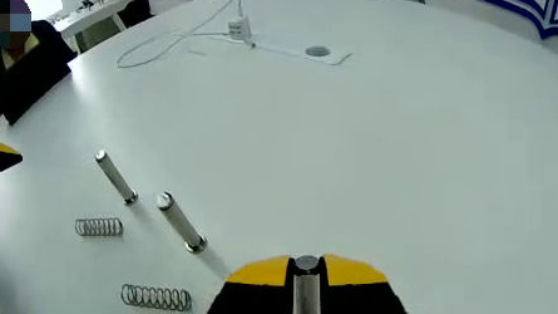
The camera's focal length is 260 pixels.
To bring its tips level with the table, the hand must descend four centimetres.
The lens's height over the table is seventeen centimetres.
